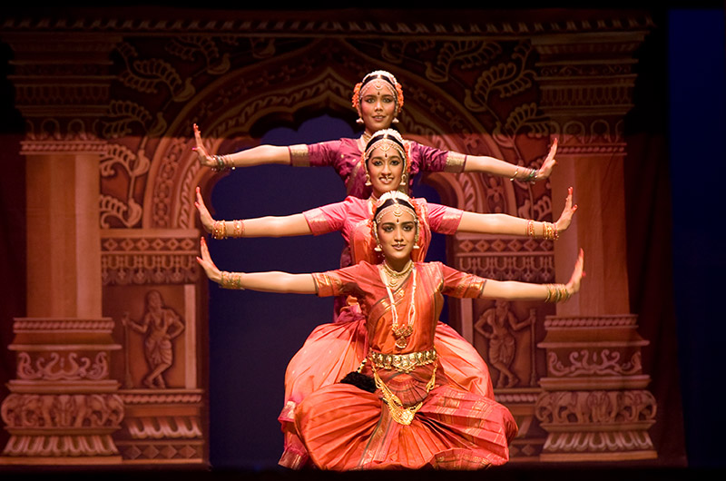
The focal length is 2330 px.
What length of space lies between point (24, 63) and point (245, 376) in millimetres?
2134

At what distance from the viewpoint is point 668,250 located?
39.8ft

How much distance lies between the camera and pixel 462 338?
9437 mm

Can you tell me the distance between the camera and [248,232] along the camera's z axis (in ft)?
30.6

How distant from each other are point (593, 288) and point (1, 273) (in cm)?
307

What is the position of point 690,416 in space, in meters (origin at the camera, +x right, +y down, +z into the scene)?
(1.73, 0.93, 12.32)

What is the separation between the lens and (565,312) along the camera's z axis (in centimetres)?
1216

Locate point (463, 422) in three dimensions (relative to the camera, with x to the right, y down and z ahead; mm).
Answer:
(359, 651, 8336)

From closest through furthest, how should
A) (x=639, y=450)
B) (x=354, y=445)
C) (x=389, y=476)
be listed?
(x=389, y=476)
(x=354, y=445)
(x=639, y=450)

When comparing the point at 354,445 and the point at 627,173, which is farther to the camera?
the point at 627,173

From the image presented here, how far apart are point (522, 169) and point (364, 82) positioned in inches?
32.1

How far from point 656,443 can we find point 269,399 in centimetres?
217

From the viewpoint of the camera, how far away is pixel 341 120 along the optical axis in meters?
13.3

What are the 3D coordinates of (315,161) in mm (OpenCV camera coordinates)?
(-210, -349, 10250)

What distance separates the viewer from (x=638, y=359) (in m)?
12.0

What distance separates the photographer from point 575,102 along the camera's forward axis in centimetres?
1221

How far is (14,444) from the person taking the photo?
1191 centimetres

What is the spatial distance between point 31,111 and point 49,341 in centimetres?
120

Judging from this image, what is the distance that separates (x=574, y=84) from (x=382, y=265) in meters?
3.66

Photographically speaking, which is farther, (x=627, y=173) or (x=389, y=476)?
(x=627, y=173)

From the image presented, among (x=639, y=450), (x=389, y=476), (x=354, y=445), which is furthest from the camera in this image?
(x=639, y=450)

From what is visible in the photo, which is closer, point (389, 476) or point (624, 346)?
point (389, 476)

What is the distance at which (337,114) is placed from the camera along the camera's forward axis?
40.4 feet
